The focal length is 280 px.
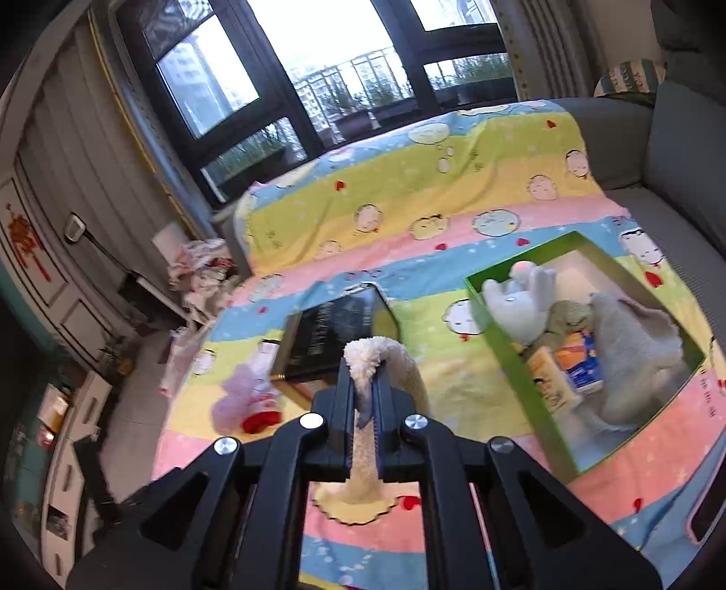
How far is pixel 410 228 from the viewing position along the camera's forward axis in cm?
59.7

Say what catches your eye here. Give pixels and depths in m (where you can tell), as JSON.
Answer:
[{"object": "grey sofa", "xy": [681, 136]}, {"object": "grey cloth", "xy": [635, 354]}, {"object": "cream-yellow towel", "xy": [406, 376], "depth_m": 0.138}, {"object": "white plush", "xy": [517, 304], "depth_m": 0.261}, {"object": "green box", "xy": [522, 363]}]

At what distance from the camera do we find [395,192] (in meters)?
0.61

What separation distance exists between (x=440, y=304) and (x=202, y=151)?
1.39m

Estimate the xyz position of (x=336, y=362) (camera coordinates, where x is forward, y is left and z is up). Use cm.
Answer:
(28.6, 3.0, -6.8)

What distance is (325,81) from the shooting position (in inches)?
39.42

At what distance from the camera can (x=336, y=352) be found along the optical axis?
11.67 inches

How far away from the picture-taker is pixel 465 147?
0.54m

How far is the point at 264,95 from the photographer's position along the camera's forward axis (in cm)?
94.4

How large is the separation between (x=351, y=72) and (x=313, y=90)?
0.654ft

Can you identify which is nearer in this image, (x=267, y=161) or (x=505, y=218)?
(x=505, y=218)

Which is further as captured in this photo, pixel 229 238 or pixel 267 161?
pixel 267 161

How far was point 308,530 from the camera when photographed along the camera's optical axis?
8.73 inches

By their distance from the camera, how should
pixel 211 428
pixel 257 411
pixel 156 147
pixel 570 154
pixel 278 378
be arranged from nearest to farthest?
pixel 278 378 → pixel 257 411 → pixel 211 428 → pixel 570 154 → pixel 156 147

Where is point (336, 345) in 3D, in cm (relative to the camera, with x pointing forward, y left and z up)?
(30.4, 3.2, -5.2)

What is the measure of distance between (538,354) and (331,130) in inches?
51.94

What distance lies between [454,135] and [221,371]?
732 millimetres

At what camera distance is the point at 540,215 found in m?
0.46
